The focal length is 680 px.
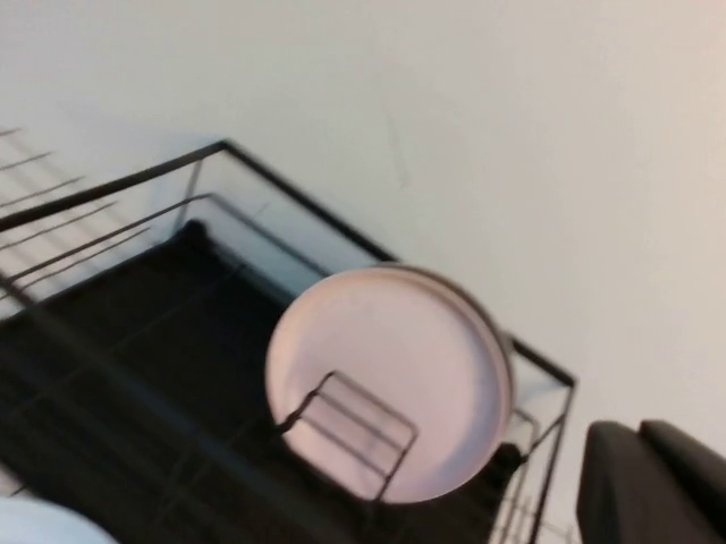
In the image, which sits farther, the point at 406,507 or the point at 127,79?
the point at 127,79

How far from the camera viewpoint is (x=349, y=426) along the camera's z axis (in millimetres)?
526

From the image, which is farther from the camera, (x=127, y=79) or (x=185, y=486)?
(x=127, y=79)

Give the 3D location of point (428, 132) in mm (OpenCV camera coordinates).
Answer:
(65, -130, 602)

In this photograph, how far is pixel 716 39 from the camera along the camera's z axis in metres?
0.491

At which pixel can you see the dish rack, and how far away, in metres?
(115, 341), 0.564 metres

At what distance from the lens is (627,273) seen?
1.878ft

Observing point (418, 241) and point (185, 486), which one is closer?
point (185, 486)

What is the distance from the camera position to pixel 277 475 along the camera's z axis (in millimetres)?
530

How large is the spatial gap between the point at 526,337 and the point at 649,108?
0.220m

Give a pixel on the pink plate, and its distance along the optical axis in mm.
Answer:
(386, 375), 505 mm

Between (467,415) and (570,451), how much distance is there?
0.667 feet

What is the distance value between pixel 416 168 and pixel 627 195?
0.583ft

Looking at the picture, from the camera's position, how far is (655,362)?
0.589m

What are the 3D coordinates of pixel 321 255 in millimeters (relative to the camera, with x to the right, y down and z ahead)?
(-33, -25, 694)

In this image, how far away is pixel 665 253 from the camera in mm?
555

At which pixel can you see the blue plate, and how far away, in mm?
[34,525], 419 mm

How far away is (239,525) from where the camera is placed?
0.478 m

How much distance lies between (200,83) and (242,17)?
81 millimetres

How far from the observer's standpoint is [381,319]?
492mm
